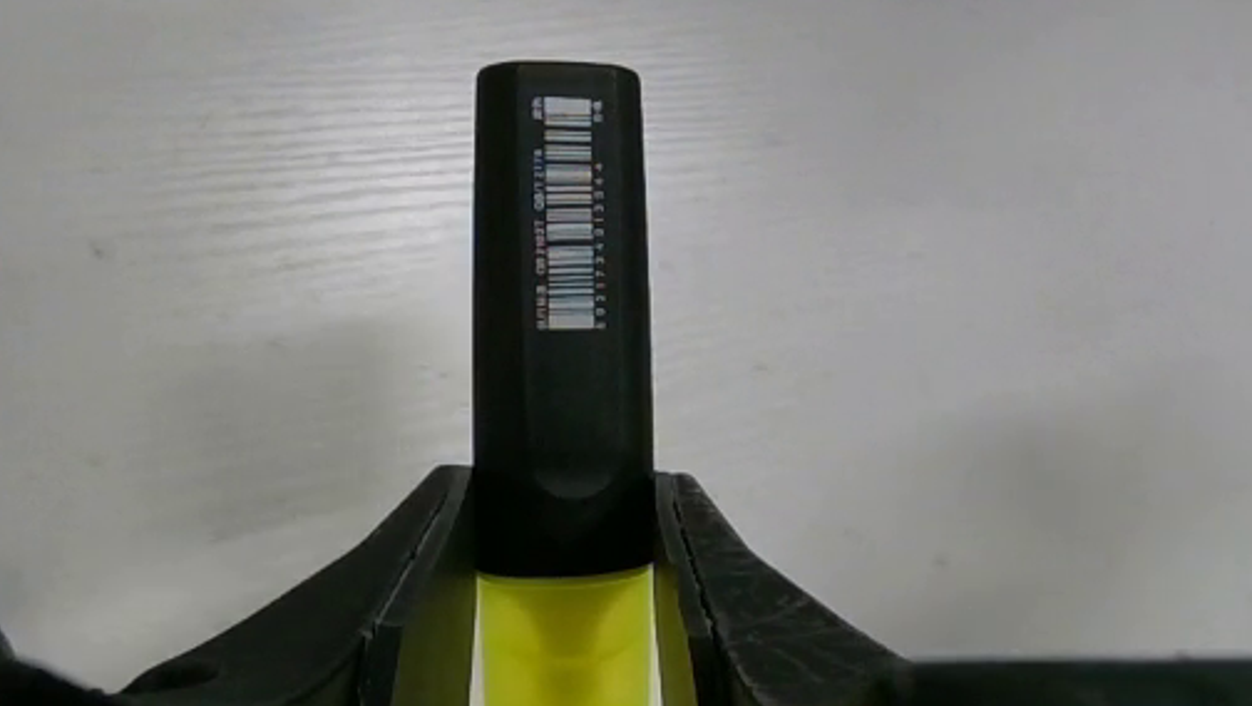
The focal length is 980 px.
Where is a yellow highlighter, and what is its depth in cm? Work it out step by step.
Position in the image: (562, 364)
Edge pixels: (475, 421), (652, 421)
Size in pixels = 652 - 475 = 177 px
True size ≈ 2.6 cm
Depth = focal length × true size / size in pixels = 980 × 2.6 / 177 = 14.4 cm
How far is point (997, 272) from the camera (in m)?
0.30
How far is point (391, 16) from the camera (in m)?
0.23
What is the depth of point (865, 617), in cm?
27.6
